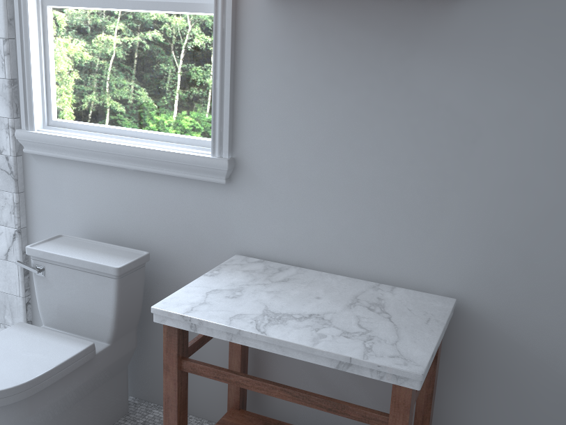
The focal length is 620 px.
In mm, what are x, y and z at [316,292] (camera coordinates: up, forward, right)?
(-264, 2037, 112)

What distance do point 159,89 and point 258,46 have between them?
12.4 metres

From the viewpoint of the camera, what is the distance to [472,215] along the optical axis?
1.96m

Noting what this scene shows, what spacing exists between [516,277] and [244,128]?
3.48 feet

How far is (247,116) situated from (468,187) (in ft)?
2.66

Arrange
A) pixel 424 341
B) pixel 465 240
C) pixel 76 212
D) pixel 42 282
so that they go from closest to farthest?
pixel 424 341, pixel 465 240, pixel 42 282, pixel 76 212

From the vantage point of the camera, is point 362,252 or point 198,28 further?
point 198,28

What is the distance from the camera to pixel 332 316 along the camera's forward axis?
1.87 m

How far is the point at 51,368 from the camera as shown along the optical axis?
6.89 feet

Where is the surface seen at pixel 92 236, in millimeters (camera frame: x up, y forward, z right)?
(-100, 2647, -804)

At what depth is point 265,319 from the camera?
71.9 inches

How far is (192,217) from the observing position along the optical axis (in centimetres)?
241

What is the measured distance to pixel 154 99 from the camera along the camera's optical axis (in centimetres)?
1406

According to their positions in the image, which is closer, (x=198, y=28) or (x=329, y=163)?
(x=329, y=163)

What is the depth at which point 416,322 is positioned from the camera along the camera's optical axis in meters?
1.86

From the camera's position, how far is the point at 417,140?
6.50ft

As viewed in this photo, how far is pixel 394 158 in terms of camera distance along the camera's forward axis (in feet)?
6.64

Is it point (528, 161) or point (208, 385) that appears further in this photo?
point (208, 385)

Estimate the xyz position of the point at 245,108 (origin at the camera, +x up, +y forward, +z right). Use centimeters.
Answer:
(37, 221, -14)

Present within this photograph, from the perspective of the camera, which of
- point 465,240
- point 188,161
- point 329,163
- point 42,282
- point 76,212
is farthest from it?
point 76,212

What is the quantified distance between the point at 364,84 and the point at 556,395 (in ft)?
3.89

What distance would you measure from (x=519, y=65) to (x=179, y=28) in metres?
13.0

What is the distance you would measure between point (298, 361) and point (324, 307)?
520 millimetres
